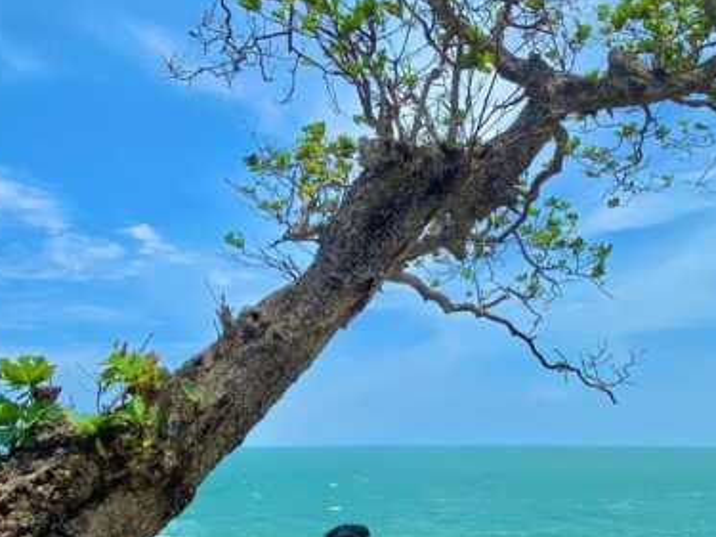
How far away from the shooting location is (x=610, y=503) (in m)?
66.3

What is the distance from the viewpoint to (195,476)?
3515mm

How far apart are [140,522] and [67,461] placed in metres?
0.39

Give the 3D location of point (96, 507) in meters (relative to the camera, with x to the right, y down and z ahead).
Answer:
(-0.99, 0.91, 3.25)

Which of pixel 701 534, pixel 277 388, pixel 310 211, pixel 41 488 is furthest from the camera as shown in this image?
pixel 701 534

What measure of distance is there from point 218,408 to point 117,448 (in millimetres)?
454

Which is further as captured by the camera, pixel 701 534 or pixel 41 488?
pixel 701 534

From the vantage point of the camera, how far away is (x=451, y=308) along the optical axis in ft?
22.8

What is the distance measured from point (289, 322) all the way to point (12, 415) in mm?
1193

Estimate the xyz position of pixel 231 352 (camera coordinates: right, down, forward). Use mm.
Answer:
(-558, 375, 3765)

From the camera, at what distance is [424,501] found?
71.7 meters

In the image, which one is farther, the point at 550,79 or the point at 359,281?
the point at 550,79

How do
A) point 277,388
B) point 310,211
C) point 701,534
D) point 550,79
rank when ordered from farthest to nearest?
point 701,534 > point 310,211 > point 550,79 > point 277,388

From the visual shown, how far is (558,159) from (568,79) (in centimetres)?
140

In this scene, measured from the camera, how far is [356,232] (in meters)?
4.16

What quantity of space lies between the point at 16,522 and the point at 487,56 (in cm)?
360

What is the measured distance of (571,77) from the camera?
16.4 feet

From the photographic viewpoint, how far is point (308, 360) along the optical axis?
13.1ft

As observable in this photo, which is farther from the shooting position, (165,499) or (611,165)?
(611,165)

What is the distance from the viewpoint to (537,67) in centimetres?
510

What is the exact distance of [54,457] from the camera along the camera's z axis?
327cm

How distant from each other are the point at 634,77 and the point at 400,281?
2166 millimetres

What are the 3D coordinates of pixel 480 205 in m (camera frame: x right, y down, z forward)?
(0.72, -0.37, 4.86)
